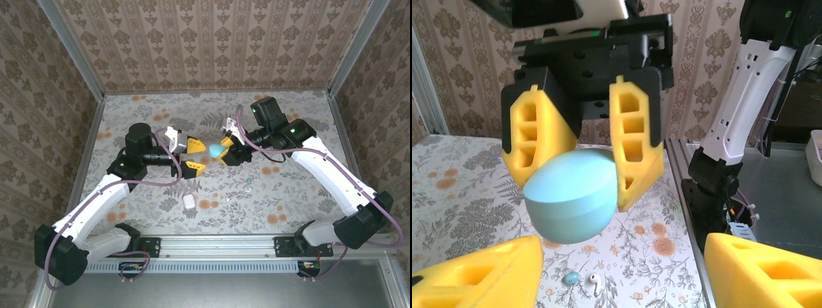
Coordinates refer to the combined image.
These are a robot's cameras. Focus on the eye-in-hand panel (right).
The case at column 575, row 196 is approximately 3.9 cm in width.
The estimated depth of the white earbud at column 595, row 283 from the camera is 39.0 cm.
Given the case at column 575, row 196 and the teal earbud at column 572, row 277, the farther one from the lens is the teal earbud.
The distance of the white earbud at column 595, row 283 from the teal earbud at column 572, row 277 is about 3.8 cm.
